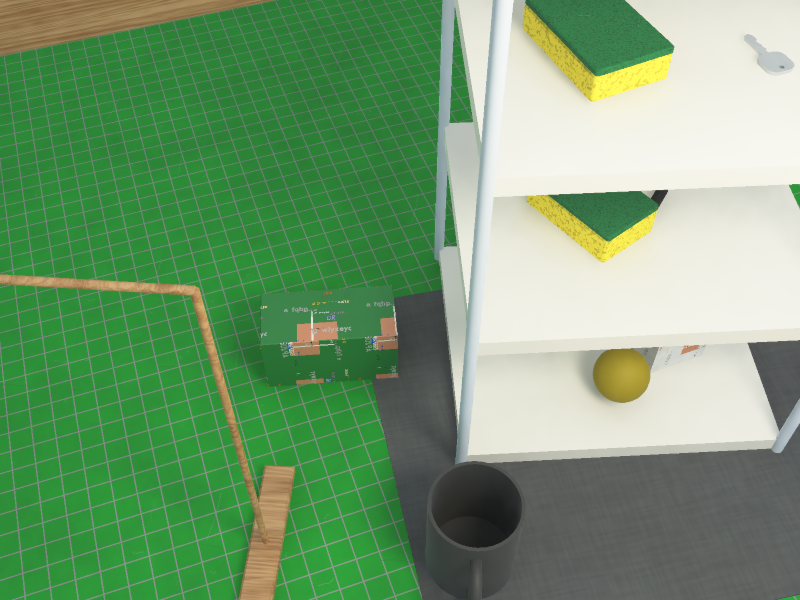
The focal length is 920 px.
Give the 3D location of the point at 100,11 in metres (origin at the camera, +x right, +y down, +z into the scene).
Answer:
(-0.952, -0.918, 2.931)

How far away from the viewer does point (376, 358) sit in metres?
0.95

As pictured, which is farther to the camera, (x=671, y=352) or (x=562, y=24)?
(x=671, y=352)

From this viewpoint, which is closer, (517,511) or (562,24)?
(562,24)

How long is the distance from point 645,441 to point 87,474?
55.5 cm

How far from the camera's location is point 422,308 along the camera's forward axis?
1.04 m

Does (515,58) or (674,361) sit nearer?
(515,58)

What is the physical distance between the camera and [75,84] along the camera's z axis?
4.279 feet

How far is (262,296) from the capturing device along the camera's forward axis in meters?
0.96

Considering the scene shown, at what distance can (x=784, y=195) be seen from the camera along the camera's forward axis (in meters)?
0.86

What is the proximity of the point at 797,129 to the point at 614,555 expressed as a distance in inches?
16.67

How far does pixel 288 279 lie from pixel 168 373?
0.583 ft

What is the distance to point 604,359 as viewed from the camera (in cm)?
91.7

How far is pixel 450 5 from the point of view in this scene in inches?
32.33

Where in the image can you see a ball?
[621,375]

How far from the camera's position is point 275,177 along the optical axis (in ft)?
3.88

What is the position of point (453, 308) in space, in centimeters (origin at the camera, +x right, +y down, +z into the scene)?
(5.9, 0.9, 102.1)

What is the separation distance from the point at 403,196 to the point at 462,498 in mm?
444

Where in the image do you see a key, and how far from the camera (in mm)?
(770, 59), 689 mm
